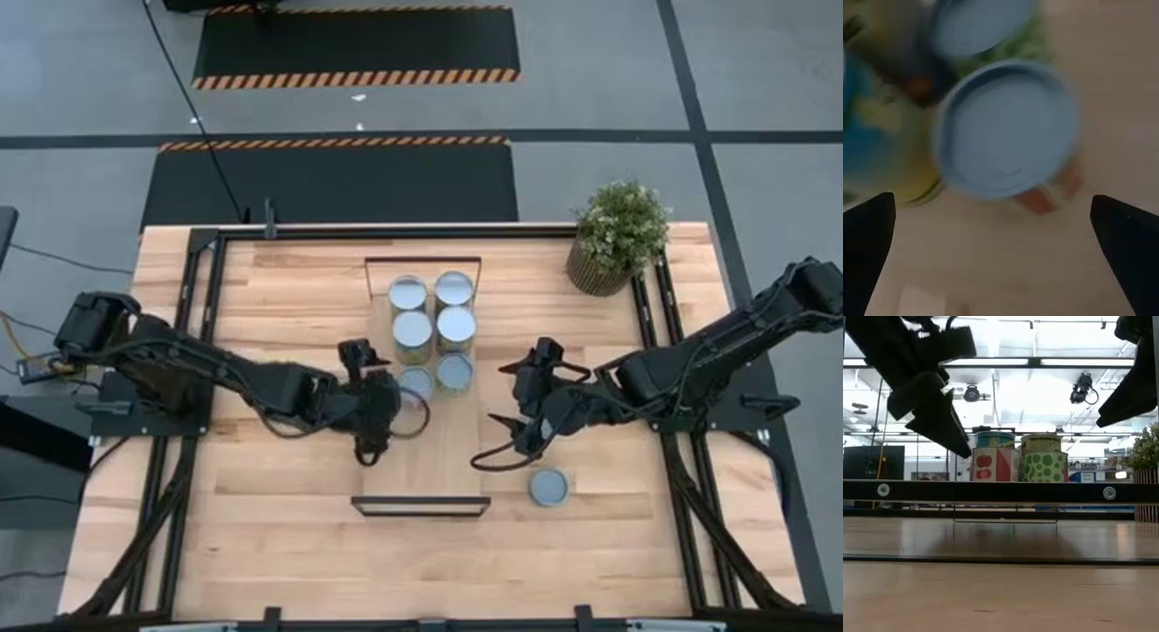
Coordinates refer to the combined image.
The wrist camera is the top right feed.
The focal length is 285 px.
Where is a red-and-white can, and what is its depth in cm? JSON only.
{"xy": [1007, 127], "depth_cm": 12.6}
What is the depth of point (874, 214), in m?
0.087
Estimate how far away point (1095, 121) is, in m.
0.164
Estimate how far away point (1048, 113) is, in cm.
11.8
